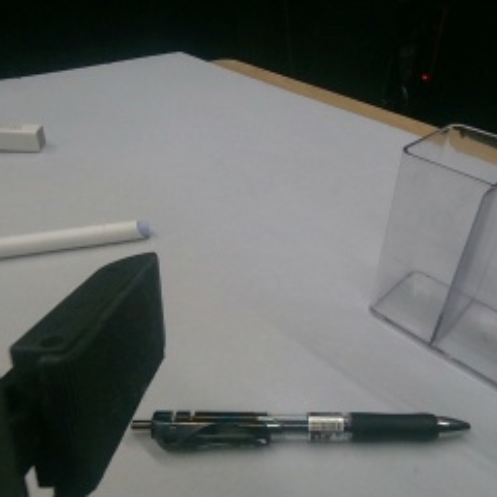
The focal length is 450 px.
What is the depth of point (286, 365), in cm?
22.8
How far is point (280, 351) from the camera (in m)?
0.235
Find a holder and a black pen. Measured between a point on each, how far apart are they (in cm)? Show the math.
Holder: pixel (475, 261), depth ~ 20.5 cm
Black pen: pixel (303, 427), depth ~ 19.2 cm
Gap across the image ~ 10.6 cm
Depth gap = 20.5 - 19.2 = 1.3 cm
Straight-line distance = sqrt(gap across the image**2 + depth gap**2) = sqrt(10.6**2 + 1.3**2) = 10.7 cm
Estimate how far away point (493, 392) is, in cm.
22.4
